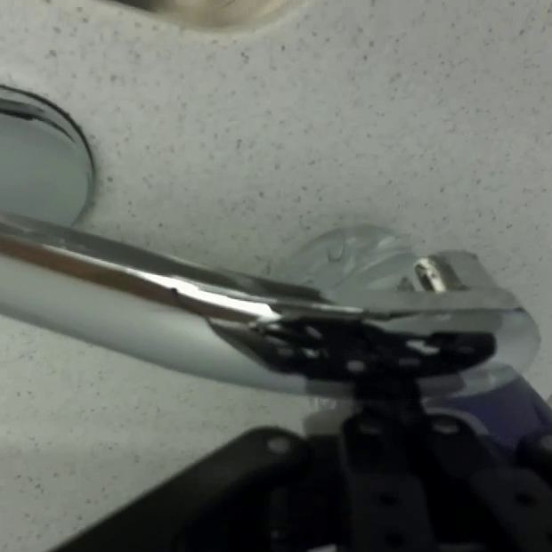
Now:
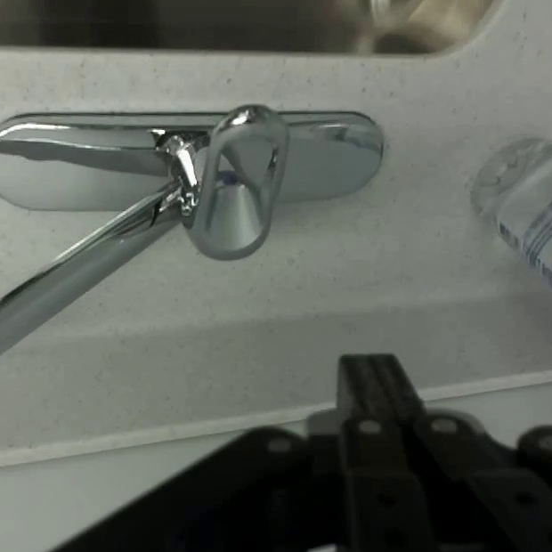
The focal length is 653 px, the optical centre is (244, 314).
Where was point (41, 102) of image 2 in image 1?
out of view
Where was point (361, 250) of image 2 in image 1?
[66, 353]
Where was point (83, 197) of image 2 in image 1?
out of view
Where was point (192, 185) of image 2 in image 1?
out of view
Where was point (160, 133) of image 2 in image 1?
out of view
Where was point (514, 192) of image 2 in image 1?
hidden
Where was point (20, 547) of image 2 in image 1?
out of view
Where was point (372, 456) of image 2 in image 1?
on the gripper
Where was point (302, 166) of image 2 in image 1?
out of view
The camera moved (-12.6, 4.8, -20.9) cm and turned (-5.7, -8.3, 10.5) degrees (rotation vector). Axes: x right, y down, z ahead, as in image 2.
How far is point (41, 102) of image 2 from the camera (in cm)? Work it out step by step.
Match in image 1: out of view, so can't triangulate
Depth: about 37.1 cm
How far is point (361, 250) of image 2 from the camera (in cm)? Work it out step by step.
Match in image 1: (66, 353)
Lens distortion: small
With the camera's turn undone = (66, 353) rotated by (5.7, 8.3, -10.5) degrees = (168, 310)
Disparity in x = 168 - 361 = -193 px
Pixels from centre = 168 - 244 = -76 px
Depth = (focal length * move right - pixels from centre * move ahead) / disparity = (653 * (-12.6) - (-76) * (-20.9)) / (-193) = (-8227.8 - 1588.4) / (-193) = -9816.2 / (-193) = 50.9 cm
